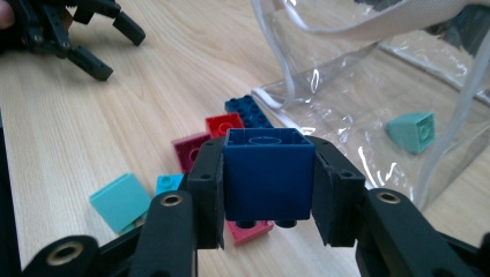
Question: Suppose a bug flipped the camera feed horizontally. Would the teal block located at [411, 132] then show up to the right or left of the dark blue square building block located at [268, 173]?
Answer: Left

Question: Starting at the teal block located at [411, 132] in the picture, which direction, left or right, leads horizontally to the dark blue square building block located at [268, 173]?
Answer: Left

